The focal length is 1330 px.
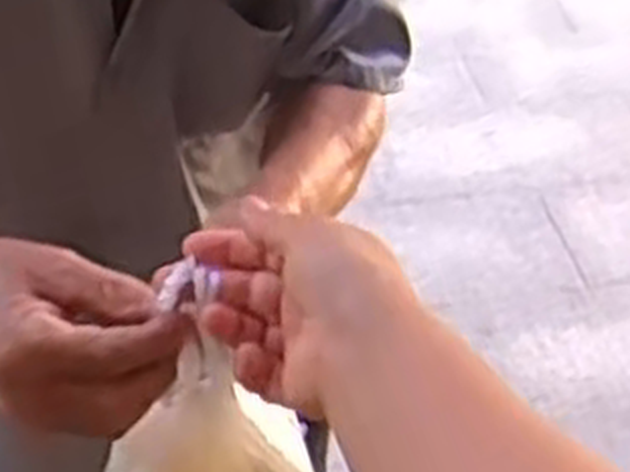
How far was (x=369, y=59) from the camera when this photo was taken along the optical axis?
0.874m

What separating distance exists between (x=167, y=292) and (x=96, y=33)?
0.926 ft

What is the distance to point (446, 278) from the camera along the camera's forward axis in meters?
2.396

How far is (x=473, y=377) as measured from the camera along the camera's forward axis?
1.562 feet

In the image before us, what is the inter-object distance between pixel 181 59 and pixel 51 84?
8.7cm

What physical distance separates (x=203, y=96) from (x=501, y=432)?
1.575 feet

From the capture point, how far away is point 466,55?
2.861 metres

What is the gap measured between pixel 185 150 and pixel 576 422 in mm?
1358

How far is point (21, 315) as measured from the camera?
23.61 inches

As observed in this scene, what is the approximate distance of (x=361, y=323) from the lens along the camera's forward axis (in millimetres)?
515

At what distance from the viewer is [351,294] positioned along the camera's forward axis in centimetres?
52.1

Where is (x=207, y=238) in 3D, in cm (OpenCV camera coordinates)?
(-5.0, 0.1, 61.3)

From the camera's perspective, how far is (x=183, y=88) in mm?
876

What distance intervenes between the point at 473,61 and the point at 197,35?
6.692 ft

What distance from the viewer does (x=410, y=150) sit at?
8.811 feet

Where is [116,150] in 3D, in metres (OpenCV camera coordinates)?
(-0.131, -0.056, 0.875)

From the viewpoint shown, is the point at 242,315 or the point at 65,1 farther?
the point at 65,1

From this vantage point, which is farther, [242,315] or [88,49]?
[88,49]

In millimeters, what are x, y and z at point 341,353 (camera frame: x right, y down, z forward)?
(10, 45, 512)

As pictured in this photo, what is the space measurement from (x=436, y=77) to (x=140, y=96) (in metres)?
2.004
